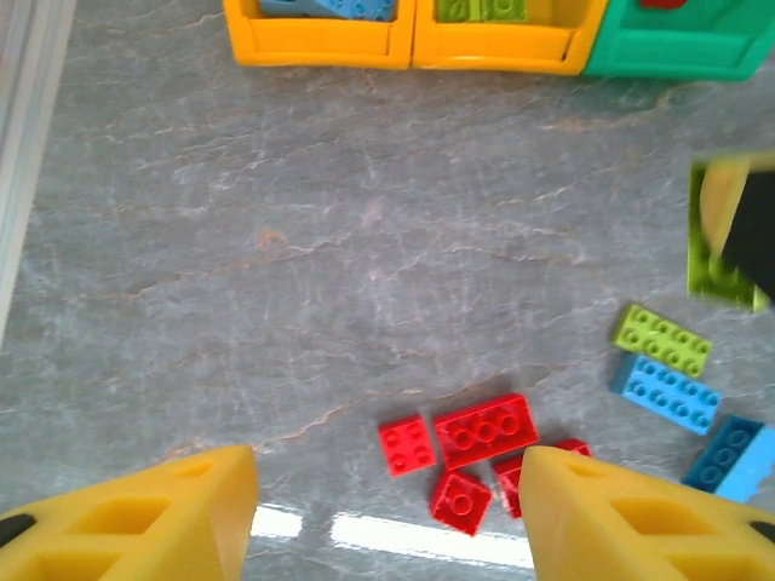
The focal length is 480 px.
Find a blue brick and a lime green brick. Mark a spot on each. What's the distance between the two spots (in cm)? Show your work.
Blue brick: at (644, 381), depth ≈ 32.5 cm
Lime green brick: at (647, 333), depth ≈ 33.7 cm
Difference across the image ≈ 3.3 cm
Depth difference = 33.7 − 32.5 = 1.2 cm
Total distance = √(difference across the image² + depth difference²) = √(3.3² + 1.2²) = 3.5 cm
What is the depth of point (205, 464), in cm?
8.1
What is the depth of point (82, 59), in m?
0.349
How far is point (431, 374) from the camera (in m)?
0.339
